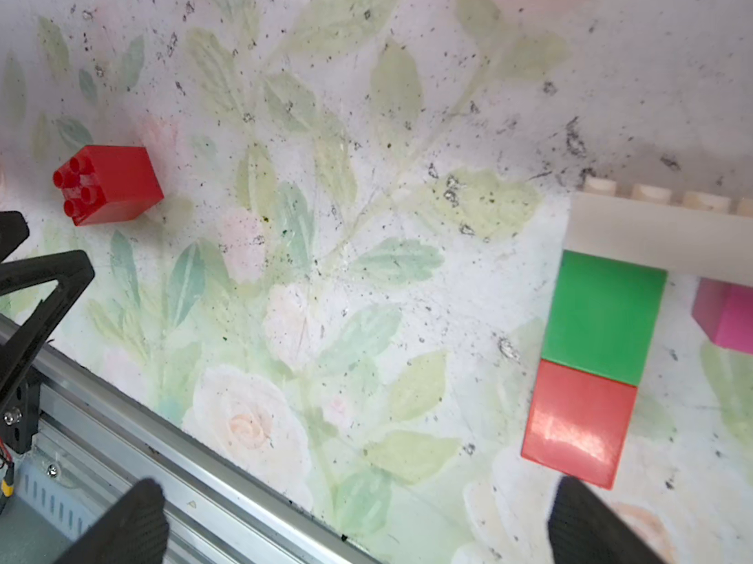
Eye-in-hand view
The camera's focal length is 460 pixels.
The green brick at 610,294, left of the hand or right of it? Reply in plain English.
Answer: Pretty sure it's right.
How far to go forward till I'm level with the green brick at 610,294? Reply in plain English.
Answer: Something like 2.7in.
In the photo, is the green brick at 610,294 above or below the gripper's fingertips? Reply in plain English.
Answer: The green brick at 610,294 appears above the gripper's fingertips in the photo.
